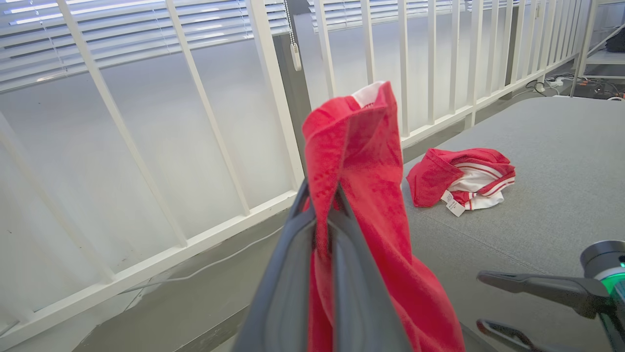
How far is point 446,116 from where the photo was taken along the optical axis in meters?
1.260

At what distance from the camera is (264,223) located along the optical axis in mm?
1030

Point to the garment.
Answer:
(361, 161)

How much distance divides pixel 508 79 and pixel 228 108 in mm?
1886

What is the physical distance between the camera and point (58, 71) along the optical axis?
1.565 ft

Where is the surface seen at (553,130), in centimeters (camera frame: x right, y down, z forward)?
(71.2, -10.6, 66.8)

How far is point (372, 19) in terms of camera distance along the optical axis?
0.924m

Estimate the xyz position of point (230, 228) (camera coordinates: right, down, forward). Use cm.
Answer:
(-25.2, 18.9, 73.6)

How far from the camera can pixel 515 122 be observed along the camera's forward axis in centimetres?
76.7

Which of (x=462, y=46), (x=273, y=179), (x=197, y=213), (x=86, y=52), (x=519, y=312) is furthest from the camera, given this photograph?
(x=462, y=46)

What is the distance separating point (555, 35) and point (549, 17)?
8.60 inches

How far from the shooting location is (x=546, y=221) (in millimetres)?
413

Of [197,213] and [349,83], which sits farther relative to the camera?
[349,83]

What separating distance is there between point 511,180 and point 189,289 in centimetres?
94.8

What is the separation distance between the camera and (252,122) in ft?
3.117

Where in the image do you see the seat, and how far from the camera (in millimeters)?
[537,161], 556 millimeters

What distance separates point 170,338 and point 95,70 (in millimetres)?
695

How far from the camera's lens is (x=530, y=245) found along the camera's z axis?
0.394 metres

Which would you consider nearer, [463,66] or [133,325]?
[133,325]
